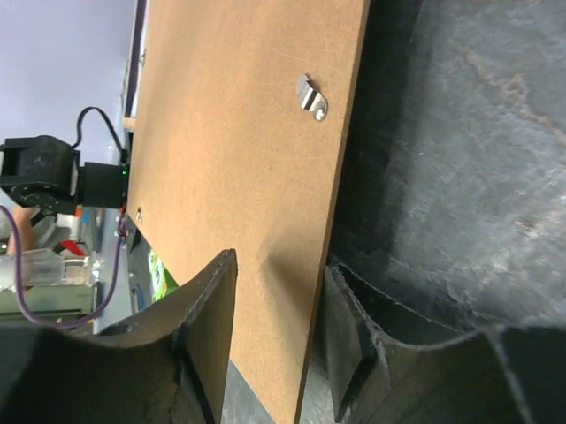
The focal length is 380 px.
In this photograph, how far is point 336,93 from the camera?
4.84 inches

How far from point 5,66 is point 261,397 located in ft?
2.525

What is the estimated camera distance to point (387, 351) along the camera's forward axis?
5.5cm

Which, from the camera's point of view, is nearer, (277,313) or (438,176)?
(438,176)

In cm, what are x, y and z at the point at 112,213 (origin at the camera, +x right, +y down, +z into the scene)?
(-30.6, 0.3, 68.4)

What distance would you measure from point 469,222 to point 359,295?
37mm

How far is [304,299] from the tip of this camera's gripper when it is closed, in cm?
2.5

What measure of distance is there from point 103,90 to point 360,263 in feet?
2.495

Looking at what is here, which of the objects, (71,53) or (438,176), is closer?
(438,176)

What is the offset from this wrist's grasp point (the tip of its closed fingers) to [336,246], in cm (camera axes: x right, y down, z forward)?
(2.3, -0.4, 0.1)

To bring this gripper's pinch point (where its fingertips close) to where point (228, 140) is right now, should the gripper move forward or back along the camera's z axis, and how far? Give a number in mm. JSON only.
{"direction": "forward", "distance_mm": 51}

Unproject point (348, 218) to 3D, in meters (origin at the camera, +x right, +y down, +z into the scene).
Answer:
(0.025, 0.003, 0.145)

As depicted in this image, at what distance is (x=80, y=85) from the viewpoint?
72.3 centimetres

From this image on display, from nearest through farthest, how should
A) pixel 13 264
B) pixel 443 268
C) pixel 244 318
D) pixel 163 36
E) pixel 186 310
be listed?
pixel 186 310 → pixel 443 268 → pixel 244 318 → pixel 163 36 → pixel 13 264

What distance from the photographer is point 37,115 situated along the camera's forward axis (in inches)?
28.96

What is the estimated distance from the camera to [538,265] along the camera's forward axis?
8.7 cm

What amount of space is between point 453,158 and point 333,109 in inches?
1.56

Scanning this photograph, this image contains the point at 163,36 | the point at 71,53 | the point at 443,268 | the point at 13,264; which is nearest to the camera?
the point at 443,268

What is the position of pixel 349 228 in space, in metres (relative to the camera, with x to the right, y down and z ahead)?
(0.025, 0.006, 0.144)

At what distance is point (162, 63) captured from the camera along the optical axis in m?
0.372

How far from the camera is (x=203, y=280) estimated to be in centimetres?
10.6

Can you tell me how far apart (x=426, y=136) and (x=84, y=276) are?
0.930 meters

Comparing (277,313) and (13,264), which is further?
(13,264)

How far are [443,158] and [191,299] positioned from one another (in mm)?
80

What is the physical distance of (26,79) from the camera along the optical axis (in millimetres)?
686

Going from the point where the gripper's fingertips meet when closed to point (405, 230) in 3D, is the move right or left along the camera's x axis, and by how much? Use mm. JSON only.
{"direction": "right", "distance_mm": 41}

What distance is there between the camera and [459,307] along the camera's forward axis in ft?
0.338
